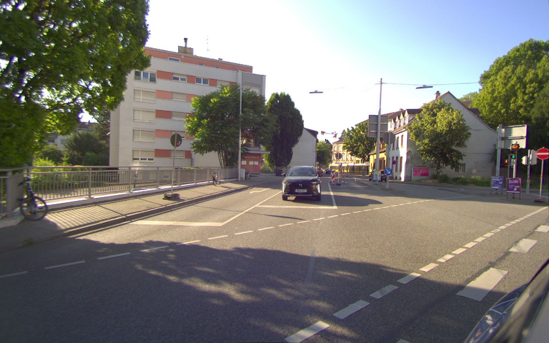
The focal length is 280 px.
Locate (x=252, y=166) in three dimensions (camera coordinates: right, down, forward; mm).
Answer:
(-3043, -316, 47253)

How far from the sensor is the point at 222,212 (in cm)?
988

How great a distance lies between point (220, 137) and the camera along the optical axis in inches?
1045

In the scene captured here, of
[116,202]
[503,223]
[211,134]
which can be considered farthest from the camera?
[211,134]

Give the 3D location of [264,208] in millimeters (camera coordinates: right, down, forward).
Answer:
(-225, 1448, 10543)

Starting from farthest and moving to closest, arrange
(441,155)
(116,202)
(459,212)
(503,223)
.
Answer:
(441,155) → (116,202) → (459,212) → (503,223)

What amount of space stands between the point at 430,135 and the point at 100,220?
3392cm

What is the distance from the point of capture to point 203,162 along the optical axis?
139 feet

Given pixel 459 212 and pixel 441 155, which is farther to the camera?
pixel 441 155

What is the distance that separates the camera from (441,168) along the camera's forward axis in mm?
35632

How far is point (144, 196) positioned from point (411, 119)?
38.1 meters

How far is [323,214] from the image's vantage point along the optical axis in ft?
30.7

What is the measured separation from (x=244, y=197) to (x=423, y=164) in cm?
3212

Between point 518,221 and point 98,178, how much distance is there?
14.3 m

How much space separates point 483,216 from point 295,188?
6.86 metres

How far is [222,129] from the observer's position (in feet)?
91.4

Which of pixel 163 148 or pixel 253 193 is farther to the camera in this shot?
pixel 163 148

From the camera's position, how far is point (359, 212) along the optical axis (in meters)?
9.58

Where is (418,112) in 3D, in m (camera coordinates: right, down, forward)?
(18.71, -6.79, 35.91)

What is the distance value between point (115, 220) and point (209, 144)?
20.3m

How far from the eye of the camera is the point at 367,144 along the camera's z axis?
74.7m

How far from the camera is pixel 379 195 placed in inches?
620

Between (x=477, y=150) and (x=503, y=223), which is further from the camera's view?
(x=477, y=150)
